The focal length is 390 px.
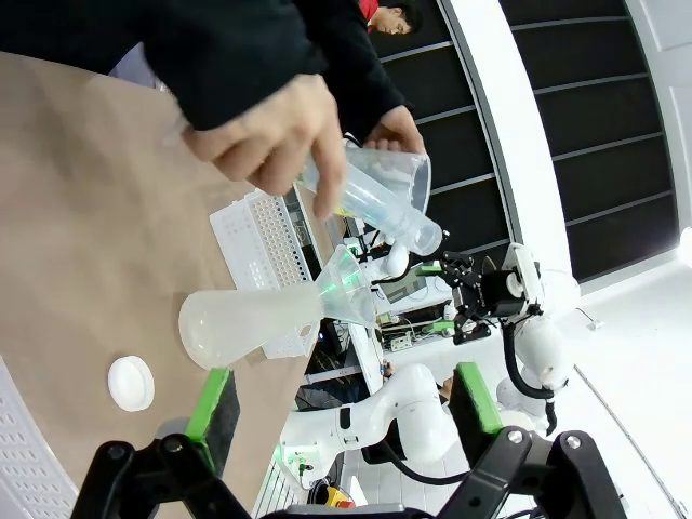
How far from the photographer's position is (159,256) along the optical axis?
1.439ft

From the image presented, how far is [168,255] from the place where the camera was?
0.46 m

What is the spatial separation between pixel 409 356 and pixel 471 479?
488.0 cm

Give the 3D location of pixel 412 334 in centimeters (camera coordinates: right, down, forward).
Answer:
(88.3, 87.6, 495.7)

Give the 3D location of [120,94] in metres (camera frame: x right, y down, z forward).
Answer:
(-0.292, -0.225, 0.418)

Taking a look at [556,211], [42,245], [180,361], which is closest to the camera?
[42,245]

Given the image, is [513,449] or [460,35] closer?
[513,449]

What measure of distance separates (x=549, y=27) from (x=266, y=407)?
459.5 centimetres

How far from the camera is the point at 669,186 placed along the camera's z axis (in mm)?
3641

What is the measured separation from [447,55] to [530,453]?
4398mm

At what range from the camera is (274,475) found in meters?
0.79

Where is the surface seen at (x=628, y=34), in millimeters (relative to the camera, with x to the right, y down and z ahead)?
(3384, -2768, 3142)

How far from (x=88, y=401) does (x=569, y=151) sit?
458.3cm

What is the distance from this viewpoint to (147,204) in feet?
1.43

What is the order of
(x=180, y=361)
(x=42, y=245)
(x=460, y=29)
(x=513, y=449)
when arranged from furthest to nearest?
(x=460, y=29), (x=180, y=361), (x=42, y=245), (x=513, y=449)

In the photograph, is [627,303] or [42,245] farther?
[627,303]

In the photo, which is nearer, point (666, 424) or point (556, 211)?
point (666, 424)

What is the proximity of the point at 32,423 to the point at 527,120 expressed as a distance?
4.38m

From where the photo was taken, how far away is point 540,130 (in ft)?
11.97

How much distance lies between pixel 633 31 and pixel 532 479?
5397 mm

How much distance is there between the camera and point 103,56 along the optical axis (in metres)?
0.35

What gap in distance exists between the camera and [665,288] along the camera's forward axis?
3.47 metres

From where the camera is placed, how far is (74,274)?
292 mm
